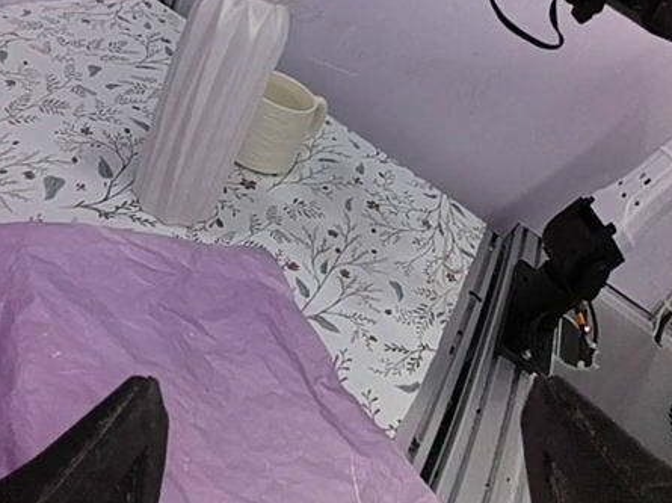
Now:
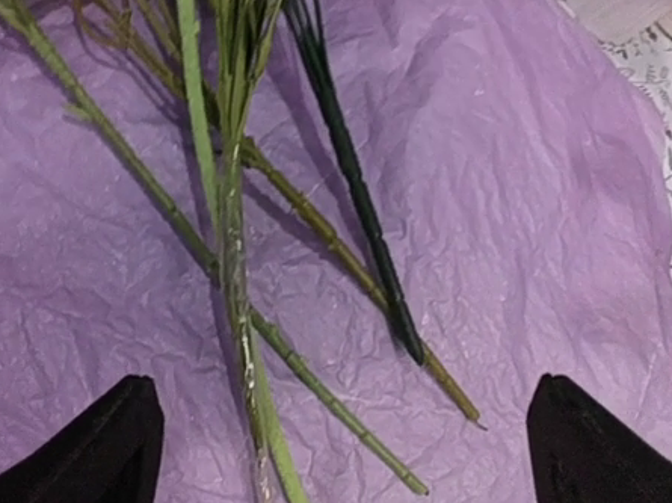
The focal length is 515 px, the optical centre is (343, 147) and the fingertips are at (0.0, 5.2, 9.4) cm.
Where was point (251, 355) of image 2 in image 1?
out of view
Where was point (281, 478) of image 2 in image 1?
out of view
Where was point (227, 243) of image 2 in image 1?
out of view
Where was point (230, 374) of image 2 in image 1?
out of view
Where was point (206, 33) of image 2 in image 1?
out of view
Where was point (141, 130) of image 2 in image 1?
out of view
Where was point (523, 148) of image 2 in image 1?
[119, 377]
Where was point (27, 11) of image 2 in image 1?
out of view
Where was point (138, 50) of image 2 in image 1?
out of view
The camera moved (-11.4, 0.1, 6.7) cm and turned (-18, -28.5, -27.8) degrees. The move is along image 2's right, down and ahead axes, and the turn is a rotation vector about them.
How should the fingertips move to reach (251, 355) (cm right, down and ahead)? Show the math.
In image 1: out of view, so can't triangulate
Depth by eye ~ 17.6 cm
Right of the camera ~ -3.4 cm
Down from the camera ~ 7.6 cm
From the fingertips = (right, down, depth) - fingertips = (-3.4, 7.6, 17.6) - (0.0, 5.2, 9.4) = (-3.4, 2.4, 8.2) cm
Between the fingers? no
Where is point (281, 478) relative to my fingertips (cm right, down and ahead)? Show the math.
In image 1: out of view, so can't triangulate
Depth by eye ~ 17.3 cm
Right of the camera ~ -2.4 cm
Down from the camera ~ 13.0 cm
From the fingertips = (right, down, depth) - fingertips = (-2.4, 13.0, 17.3) - (0.0, 5.2, 9.4) = (-2.4, 7.8, 7.9) cm
Between the fingers? no
